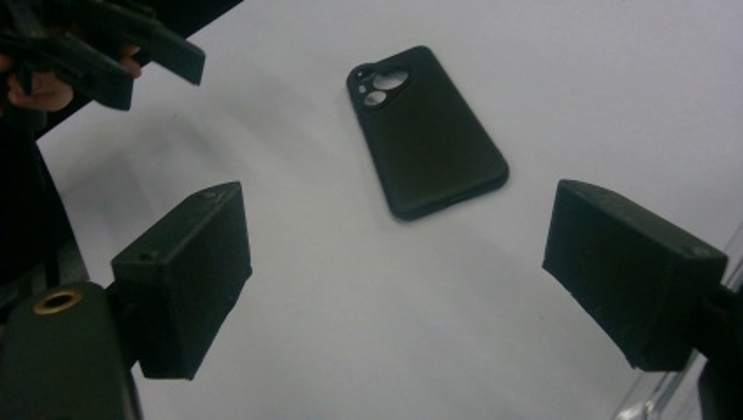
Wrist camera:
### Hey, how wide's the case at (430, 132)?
7.7 centimeters

